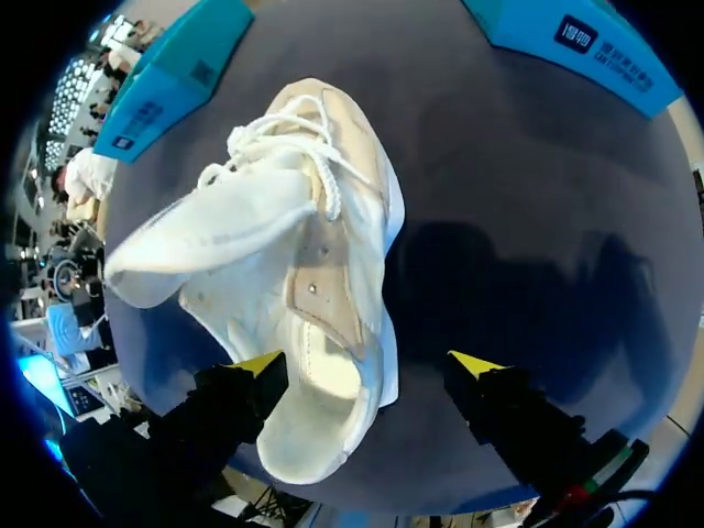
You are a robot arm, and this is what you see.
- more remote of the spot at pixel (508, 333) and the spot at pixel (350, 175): the spot at pixel (508, 333)
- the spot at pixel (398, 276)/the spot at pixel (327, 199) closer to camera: the spot at pixel (327, 199)
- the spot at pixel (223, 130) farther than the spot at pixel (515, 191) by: 5.9 centimeters
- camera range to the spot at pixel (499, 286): 16.6 centimeters
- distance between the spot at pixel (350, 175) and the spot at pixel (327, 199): 3.9 centimeters
